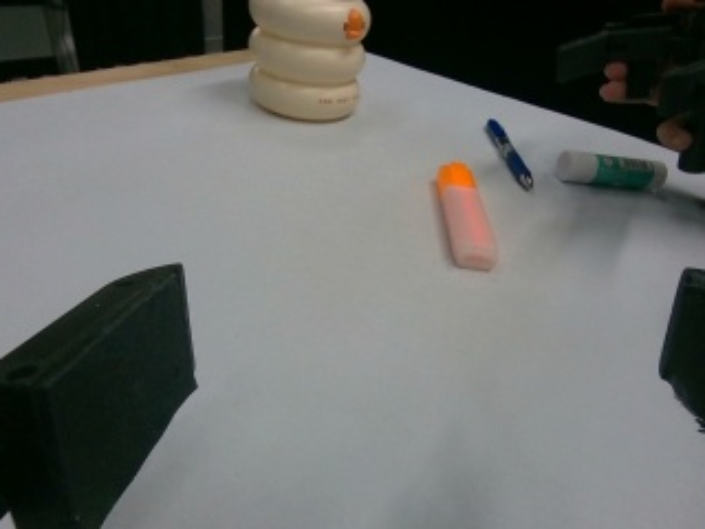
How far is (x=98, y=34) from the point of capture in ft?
7.08

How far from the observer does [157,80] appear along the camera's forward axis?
0.47m

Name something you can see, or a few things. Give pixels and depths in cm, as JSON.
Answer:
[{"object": "white-and-green glue stick", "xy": [611, 168], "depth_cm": 39.6}]

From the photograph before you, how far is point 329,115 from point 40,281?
27.7 centimetres

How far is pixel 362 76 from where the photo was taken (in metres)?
0.58

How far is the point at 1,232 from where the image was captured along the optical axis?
0.25 m

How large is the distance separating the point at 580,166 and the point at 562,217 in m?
0.07

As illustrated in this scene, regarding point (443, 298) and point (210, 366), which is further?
point (443, 298)

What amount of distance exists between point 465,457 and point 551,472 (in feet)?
0.11

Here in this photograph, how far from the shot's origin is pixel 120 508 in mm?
151

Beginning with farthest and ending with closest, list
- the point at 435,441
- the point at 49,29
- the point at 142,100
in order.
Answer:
1. the point at 49,29
2. the point at 142,100
3. the point at 435,441

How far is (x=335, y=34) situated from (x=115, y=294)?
36.8 cm

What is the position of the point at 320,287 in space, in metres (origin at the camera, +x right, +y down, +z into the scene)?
(-0.016, 0.012, 0.249)

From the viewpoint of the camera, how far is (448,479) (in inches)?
6.73

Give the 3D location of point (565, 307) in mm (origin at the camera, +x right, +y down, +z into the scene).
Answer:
(120, 24, 261)

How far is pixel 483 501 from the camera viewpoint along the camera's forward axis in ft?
0.54

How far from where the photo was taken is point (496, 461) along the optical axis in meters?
0.18

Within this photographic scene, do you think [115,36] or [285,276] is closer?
[285,276]
